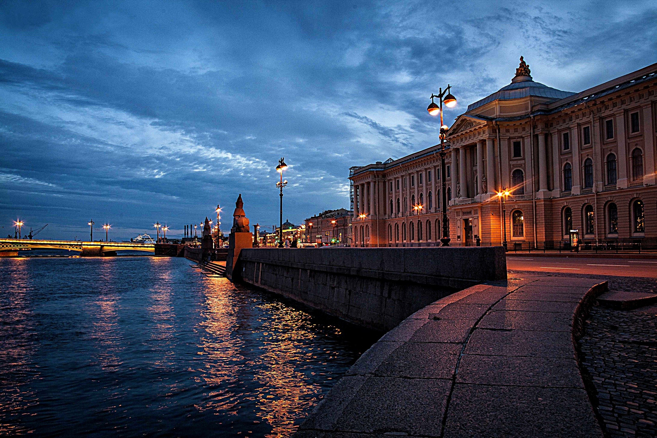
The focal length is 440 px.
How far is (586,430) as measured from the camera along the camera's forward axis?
8.59 ft

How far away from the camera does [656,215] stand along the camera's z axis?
3856 cm

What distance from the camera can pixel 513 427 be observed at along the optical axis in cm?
274

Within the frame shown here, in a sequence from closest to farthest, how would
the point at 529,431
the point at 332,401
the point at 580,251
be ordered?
the point at 529,431 < the point at 332,401 < the point at 580,251

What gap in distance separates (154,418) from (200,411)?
67cm

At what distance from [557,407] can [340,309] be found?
12531 millimetres

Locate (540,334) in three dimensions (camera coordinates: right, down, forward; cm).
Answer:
(232, 126, 483)

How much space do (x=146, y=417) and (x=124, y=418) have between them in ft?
1.11

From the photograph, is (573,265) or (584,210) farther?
(584,210)

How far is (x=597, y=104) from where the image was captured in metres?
45.2

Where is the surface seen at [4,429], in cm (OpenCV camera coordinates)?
(-463, 302, 631)

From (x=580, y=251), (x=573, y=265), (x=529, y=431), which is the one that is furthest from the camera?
(x=580, y=251)

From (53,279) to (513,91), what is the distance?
55.9 metres

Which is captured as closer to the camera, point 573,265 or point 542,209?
point 573,265

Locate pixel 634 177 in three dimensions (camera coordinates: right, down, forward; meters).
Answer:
(29.13, -3.91, 41.94)

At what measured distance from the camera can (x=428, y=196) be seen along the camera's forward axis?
252ft

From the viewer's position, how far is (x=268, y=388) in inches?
314

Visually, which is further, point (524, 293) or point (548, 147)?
point (548, 147)

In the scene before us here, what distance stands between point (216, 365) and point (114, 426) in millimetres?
3203

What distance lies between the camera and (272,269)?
25562 millimetres

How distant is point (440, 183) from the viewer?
7100 centimetres

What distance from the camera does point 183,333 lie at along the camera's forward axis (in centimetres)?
1316

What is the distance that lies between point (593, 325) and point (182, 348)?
9.19 meters
